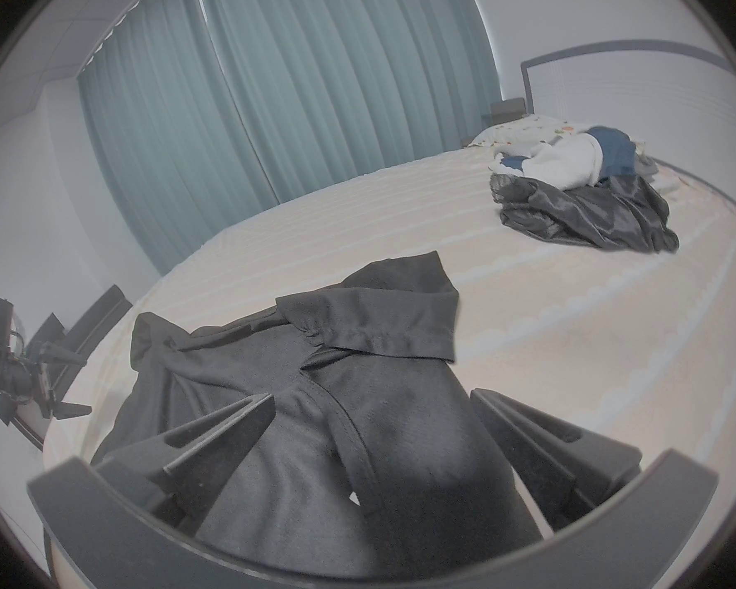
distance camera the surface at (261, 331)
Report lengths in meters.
Depth: 0.212 m.
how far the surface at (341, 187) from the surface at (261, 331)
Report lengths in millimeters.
My estimate is 825 mm.
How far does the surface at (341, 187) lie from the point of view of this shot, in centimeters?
Around 86.8 cm.
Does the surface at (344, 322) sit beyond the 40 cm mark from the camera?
no
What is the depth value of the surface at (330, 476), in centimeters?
About 9.6 cm from the camera.
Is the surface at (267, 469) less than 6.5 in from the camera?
yes
